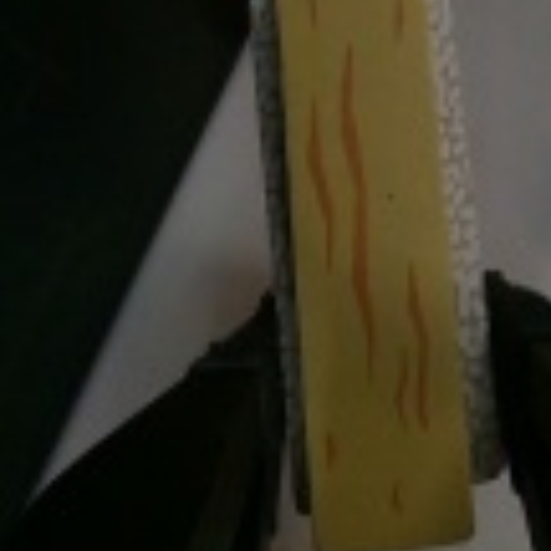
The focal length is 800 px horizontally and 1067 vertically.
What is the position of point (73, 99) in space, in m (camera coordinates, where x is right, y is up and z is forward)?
(-0.047, 0.032, 0.194)

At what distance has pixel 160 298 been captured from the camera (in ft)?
0.66

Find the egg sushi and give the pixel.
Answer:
(380, 155)

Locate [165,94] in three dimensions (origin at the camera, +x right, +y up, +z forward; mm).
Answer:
(-27, 34, 201)

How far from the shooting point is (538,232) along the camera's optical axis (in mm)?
236

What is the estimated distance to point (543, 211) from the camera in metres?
0.24

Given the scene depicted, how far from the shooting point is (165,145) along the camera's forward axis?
0.20 meters

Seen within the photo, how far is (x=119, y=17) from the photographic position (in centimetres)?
19.7

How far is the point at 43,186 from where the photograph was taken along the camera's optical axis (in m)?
0.19

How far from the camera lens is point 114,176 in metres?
0.20

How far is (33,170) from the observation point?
0.627 ft

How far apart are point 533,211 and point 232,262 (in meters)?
0.10
